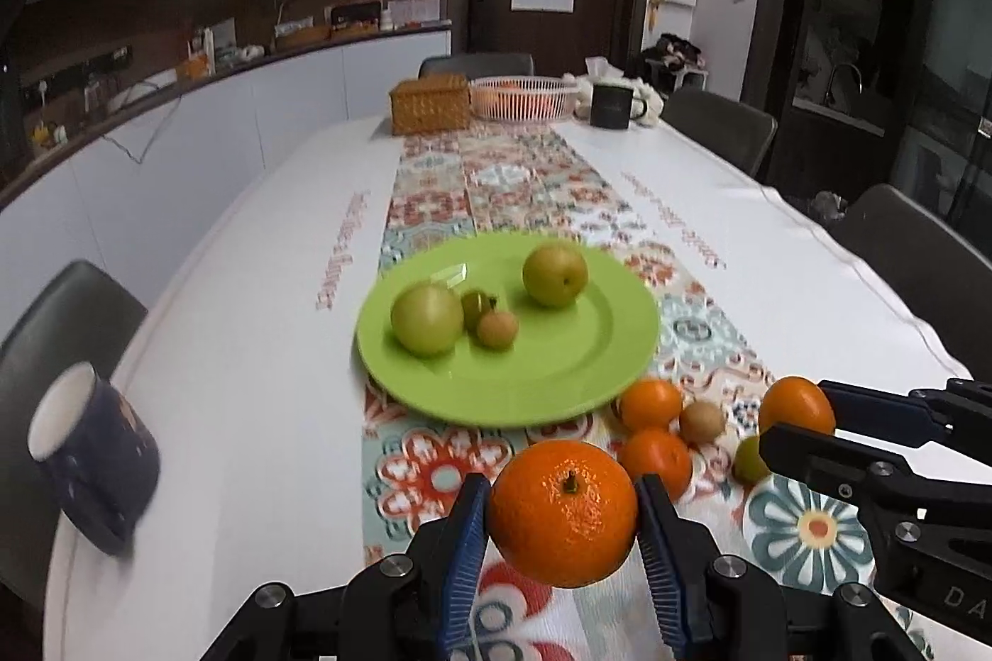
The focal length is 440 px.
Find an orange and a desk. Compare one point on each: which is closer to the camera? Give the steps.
Orange: at (565, 511), depth ≈ 9.4 cm
Desk: at (234, 389), depth ≈ 26.1 cm
Comparison: 9.4 < 26.1
Closer: orange
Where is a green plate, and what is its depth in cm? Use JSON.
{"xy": [567, 381], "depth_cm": 27.0}
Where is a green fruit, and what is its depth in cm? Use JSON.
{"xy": [747, 459], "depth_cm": 23.1}
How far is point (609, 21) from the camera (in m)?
1.79
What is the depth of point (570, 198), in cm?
50.8
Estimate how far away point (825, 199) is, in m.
1.88
